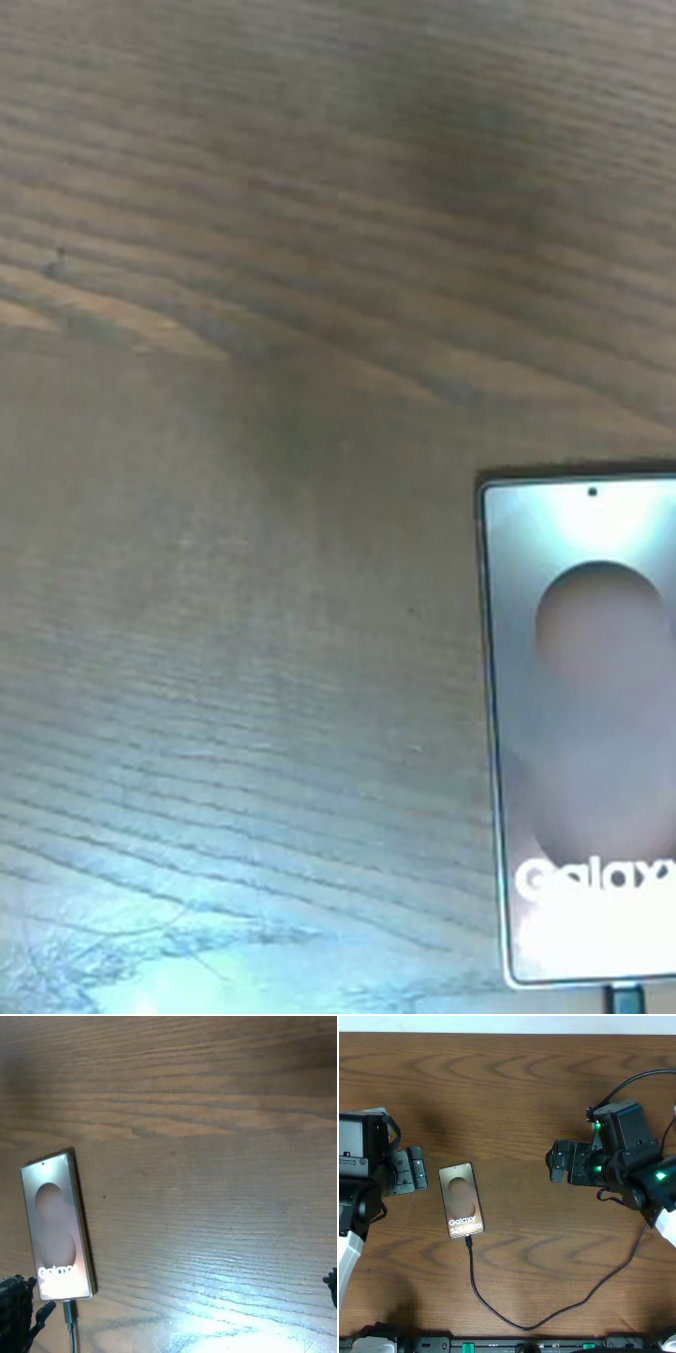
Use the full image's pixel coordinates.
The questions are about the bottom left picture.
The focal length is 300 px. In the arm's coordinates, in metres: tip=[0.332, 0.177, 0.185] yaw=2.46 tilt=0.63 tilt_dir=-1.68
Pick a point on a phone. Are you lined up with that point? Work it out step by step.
Phone: pixel (57, 1227)
Spot straight below the gripper: (250, 1240)
Gap right in the picture ≈ -0.210 m
Gap up in the picture ≈ 0.007 m
Picture right, in the arm's axes = (cos(yaw), sin(yaw)) = (cos(2.46), sin(2.46)) = (-0.777, 0.630)
Picture up, in the arm's axes = (-sin(yaw), cos(yaw)) = (-0.630, -0.777)
Move = gap right × picture right + gap up × picture up = -0.210 × (-0.777, 0.630) + 0.007 × (-0.630, -0.777) = (0.159, -0.138) m
New position = tip + move = (0.332, 0.177) + (0.159, -0.138) = (0.491, 0.039) m
Distance to move = √(0.159² + (-0.138)²) = 0.211 m
Lined up (within 0.02 m)? 0.211 ≥ 0.02, so no
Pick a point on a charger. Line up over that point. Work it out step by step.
Charger: pixel (71, 1325)
Spot straight below the gripper: (250, 1240)
Gap right in the picture ≈ -0.197 m
Gap up in the picture ≈ -0.103 m
Picture right, in the arm's axes = (cos(yaw), sin(yaw)) = (cos(2.46), sin(2.46)) = (-0.777, 0.630)
Picture up, in the arm's axes = (-sin(yaw), cos(yaw)) = (-0.630, -0.777)
Move = gap right × picture right + gap up × picture up = -0.197 × (-0.777, 0.630) + (-0.103) × (-0.630, -0.777) = (0.218, -0.044) m
New position = tip + move = (0.332, 0.177) + (0.218, -0.044) = (0.550, 0.133) m
Distance to move = √(0.218² + (-0.044)²) = 0.222 m
Lined up before moving (within 0.02 m)? 0.222 ≥ 0.02, so no
